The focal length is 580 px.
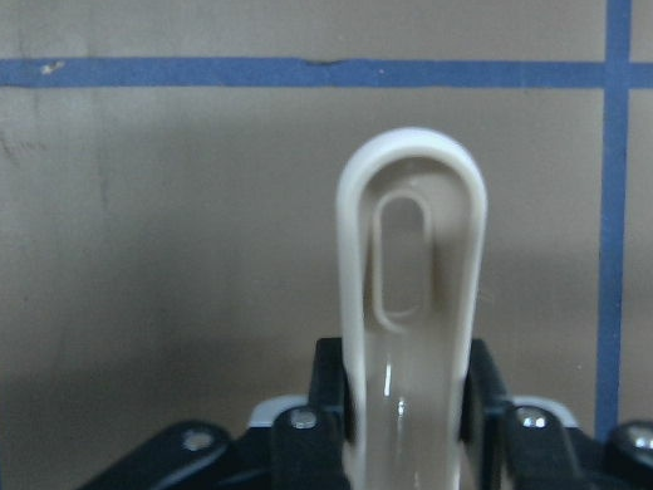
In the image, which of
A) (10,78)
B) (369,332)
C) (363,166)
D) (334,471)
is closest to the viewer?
(334,471)

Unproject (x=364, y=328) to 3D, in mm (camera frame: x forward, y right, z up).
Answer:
(147, 10, -21)

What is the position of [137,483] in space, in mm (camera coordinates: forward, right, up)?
(92, -29, -37)

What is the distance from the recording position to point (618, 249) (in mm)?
216

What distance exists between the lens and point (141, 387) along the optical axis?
21.3 centimetres

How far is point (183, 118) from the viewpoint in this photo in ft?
0.678

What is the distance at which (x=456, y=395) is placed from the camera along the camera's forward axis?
0.138 meters

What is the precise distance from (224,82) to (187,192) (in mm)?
41

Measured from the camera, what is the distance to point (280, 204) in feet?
0.689

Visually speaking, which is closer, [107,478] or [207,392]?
[107,478]

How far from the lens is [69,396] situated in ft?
0.696

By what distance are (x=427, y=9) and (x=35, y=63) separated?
5.43 inches

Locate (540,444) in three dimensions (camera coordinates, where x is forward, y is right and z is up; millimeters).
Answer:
(97, 36, -34)

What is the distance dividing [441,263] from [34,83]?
0.155 m

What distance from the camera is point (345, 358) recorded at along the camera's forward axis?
0.135m

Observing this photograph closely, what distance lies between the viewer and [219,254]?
8.29 inches

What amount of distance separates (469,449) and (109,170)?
150 mm

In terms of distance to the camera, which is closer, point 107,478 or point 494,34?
point 107,478

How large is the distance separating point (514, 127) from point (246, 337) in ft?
0.409

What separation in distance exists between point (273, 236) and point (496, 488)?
0.408 ft

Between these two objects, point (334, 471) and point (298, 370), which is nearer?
point (334, 471)

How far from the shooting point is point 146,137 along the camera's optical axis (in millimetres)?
207

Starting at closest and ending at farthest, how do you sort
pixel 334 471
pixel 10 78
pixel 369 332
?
pixel 334 471 → pixel 369 332 → pixel 10 78
